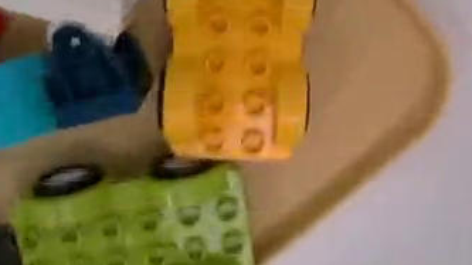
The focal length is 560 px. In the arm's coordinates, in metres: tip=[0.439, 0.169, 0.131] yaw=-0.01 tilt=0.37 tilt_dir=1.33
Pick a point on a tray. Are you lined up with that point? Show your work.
Tray: at (370, 77)
Spot straight below the gripper: (263, 105)
Offset right in the image ≈ 0.050 m
Offset up in the image ≈ 0.006 m
Image right, in the arm's axes = (cos(yaw), sin(yaw)) = (cos(-0.01), sin(-0.01)) = (1.000, -0.010)
Image up, in the arm's axes = (-sin(yaw), cos(yaw)) = (0.010, 1.000)
Move = offset right × image right + offset up × image up = 0.050 × (1.000, -0.010) + 0.006 × (0.010, 1.000) = (0.050, 0.005) m
New position = tip + move = (0.439, 0.169) + (0.050, 0.005) = (0.489, 0.174) m
Length of the move = √(0.050² + 0.005²) = 0.050 m
Lined up (within 0.02 m)? 0.050 ≥ 0.02, so no
